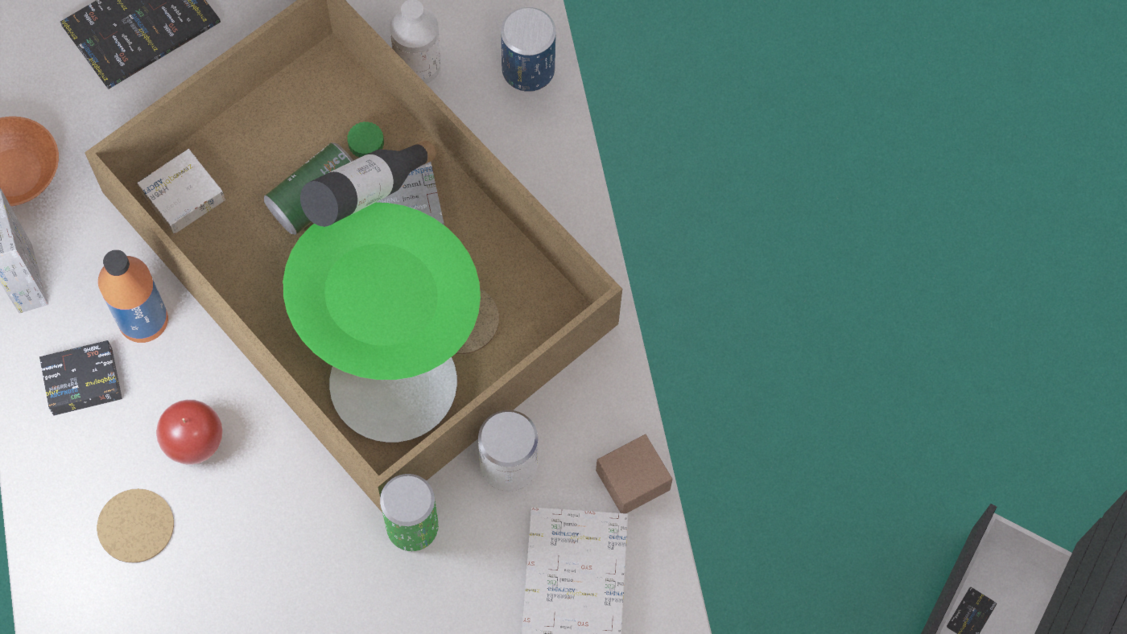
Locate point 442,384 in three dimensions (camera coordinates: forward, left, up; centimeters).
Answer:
(257.5, 15.7, -8.7)

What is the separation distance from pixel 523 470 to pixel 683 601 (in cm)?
26.0

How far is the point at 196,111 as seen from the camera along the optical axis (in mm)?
2680

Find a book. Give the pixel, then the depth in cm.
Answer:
[134,32], 277.0 cm

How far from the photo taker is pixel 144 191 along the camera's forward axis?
8.704 feet

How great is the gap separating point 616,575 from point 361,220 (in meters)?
0.560

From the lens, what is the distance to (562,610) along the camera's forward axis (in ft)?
8.083

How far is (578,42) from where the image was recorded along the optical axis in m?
3.859

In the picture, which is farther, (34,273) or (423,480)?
(34,273)

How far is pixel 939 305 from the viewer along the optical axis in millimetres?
3662

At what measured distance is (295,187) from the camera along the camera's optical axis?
8.574 ft

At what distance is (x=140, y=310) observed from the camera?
2.513 metres

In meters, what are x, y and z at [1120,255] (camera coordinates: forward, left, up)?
(3.706, -1.040, 0.115)

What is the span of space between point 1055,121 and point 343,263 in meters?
1.790

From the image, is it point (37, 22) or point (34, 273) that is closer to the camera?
point (34, 273)

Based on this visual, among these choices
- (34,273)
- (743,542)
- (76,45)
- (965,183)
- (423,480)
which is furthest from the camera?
(965,183)

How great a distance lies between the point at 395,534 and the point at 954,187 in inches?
66.65

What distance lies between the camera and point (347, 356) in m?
2.479
